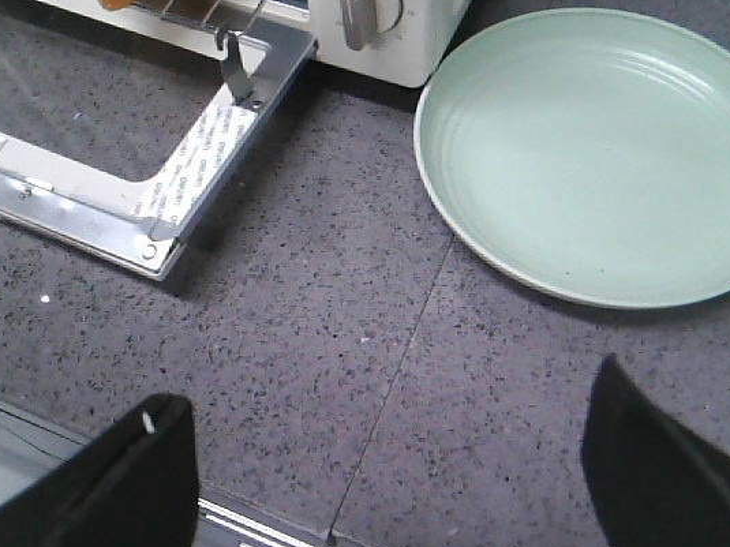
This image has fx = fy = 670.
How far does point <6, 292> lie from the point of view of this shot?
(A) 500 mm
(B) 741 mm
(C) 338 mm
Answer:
(C)
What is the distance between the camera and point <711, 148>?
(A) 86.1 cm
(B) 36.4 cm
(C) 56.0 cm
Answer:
(B)
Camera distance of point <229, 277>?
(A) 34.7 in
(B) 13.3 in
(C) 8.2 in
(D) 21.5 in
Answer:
(B)
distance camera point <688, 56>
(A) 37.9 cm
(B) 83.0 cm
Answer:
(A)
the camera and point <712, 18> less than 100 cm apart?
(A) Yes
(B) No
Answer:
(A)
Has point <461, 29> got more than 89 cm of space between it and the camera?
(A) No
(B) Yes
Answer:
(A)
